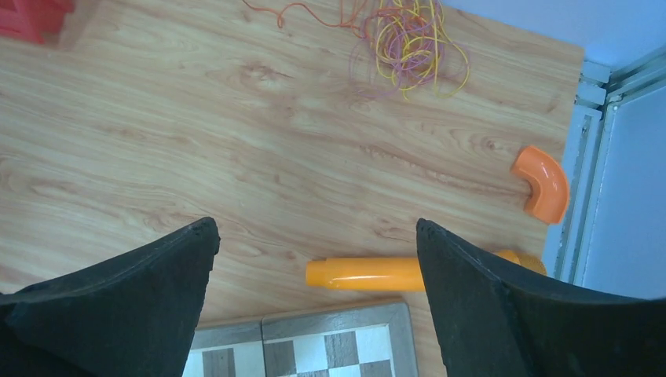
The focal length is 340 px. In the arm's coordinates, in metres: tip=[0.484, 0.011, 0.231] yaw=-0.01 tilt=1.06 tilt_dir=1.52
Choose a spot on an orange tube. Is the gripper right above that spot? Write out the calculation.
Orange tube: pixel (365, 272)
Where the gripper would land: (312, 239)
Error right in the image ≈ 0.051 m
Error up in the image ≈ -0.033 m
Image right, in the arm's axes = (cos(yaw), sin(yaw)) = (cos(-0.01), sin(-0.01)) = (1.000, -0.010)
Image up, in the arm's axes = (-sin(yaw), cos(yaw)) = (0.010, 1.000)
Move = error right * image right + error up * image up = 0.051 * (1.000, -0.010) + (-0.033) * (0.010, 1.000) = (0.051, -0.034) m
Target = tip + move = (0.484, 0.011) + (0.051, -0.034) = (0.535, -0.023) m
Length of the move = sqrt(0.051^2 + (-0.034)^2) = 0.061 m
Lined up (within 0.02 m)? 0.061 >= 0.02, so no
